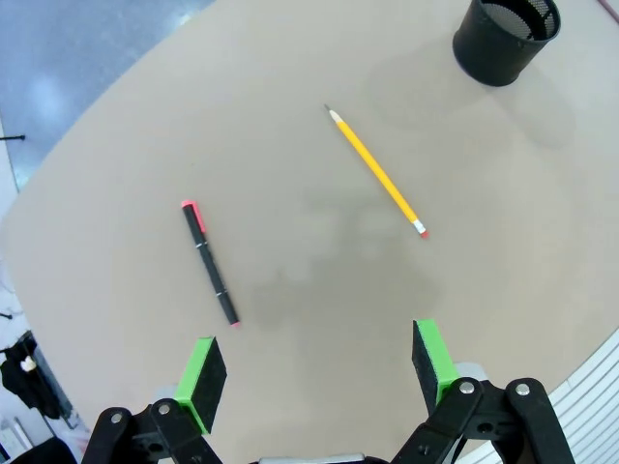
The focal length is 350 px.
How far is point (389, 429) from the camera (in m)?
0.33
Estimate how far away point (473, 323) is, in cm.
31.5
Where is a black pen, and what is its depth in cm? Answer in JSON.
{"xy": [211, 262], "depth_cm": 33.8}
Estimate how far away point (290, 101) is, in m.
0.34
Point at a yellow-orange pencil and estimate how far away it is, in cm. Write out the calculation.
Location: (374, 171)
Edge pixels: (330, 108), (427, 236)
Apparent size = sqrt((427 - 330)^2 + (236 - 108)^2) = 161 px
Physical size ≈ 15.5 cm
Depth = focal length * physical size / apparent size = 350 * 15.5 / 161 = 33.7 cm
